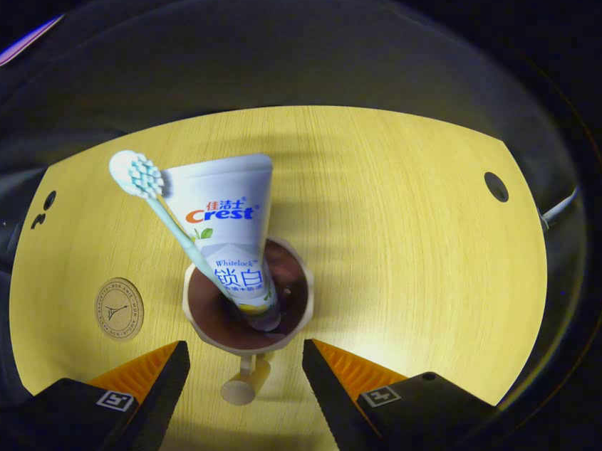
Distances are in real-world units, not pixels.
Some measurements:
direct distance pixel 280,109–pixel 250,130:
66 millimetres
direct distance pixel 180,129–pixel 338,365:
397 millimetres
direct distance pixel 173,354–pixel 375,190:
260 millimetres
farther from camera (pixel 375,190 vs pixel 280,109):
Pixel 280,109
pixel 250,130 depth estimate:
297 millimetres
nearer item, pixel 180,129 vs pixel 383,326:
Pixel 383,326
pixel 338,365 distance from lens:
101 millimetres
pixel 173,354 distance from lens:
96 millimetres
